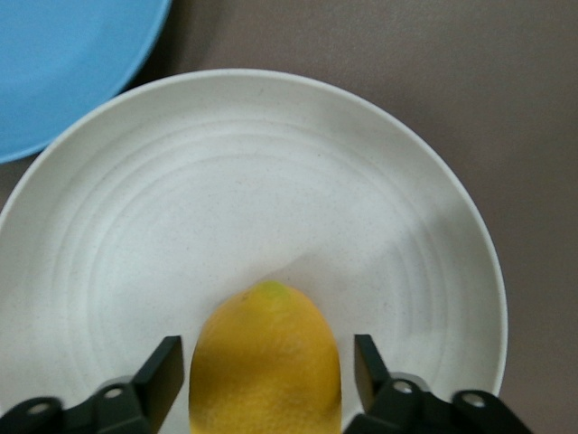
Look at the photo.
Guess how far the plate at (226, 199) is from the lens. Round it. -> 16 centimeters.
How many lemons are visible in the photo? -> One lemon
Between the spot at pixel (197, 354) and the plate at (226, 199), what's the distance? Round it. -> 7 centimeters.
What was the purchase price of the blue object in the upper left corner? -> The purchase price of the blue object cannot be determined from the photo.
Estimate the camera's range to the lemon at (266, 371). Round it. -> 12 centimeters.
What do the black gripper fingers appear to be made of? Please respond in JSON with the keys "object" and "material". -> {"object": "black gripper fingers", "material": "plastic or metal"}
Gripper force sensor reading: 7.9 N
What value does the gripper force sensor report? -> The gripper force sensor reports a value of 7.9 N.
